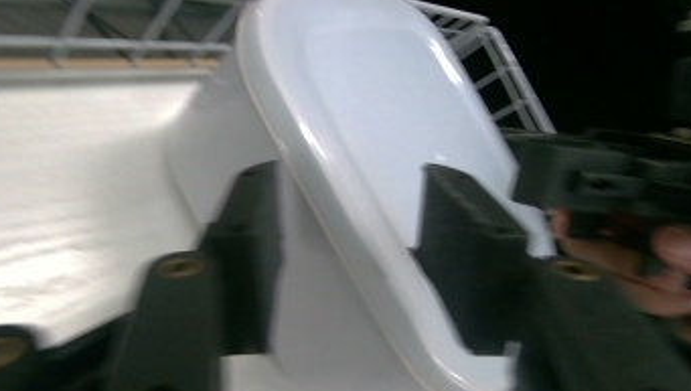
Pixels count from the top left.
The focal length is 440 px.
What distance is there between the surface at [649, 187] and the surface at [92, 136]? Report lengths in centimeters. ~34 cm
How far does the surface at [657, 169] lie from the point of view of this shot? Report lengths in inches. ~7 in
